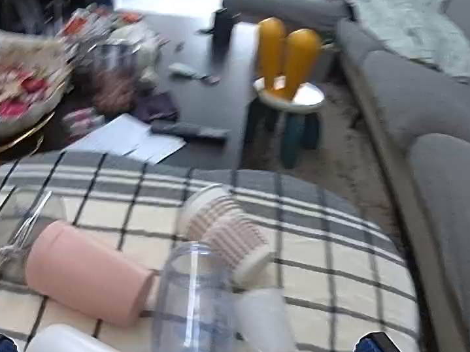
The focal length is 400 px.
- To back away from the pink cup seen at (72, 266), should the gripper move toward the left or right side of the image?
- right
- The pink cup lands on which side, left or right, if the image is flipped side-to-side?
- right
